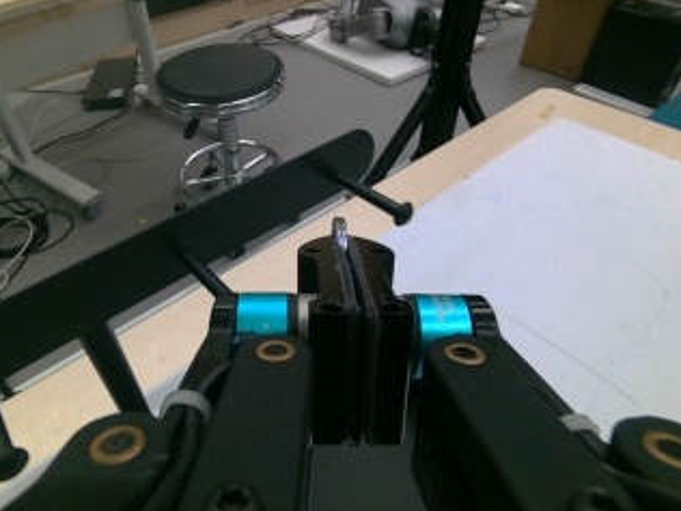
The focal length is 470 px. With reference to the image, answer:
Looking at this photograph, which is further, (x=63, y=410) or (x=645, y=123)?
(x=645, y=123)

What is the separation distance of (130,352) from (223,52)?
3.398 feet

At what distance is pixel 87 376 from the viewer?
33.5 centimetres

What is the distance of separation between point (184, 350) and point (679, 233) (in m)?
0.448

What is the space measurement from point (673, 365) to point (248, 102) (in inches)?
36.96

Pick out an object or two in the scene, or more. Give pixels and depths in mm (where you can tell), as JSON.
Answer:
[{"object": "thin metal ring", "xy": [339, 231]}, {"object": "rack", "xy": [108, 309], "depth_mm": 142}]

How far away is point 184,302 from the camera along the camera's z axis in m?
0.392

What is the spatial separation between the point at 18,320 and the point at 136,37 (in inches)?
71.55

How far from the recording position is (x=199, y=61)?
44.86 inches

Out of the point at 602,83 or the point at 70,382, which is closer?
the point at 70,382

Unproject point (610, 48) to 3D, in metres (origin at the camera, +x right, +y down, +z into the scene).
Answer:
(1.080, -0.832, 1.976)

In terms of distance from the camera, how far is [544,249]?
43.0cm

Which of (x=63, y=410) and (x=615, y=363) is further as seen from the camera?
(x=615, y=363)

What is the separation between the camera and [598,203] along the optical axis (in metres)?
0.478

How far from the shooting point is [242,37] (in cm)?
245.0

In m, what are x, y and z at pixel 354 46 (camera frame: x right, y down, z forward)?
(0.064, -1.026, 2.302)

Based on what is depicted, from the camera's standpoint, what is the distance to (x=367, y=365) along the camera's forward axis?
3.19 inches

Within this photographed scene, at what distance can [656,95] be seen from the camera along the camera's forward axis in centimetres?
192.4
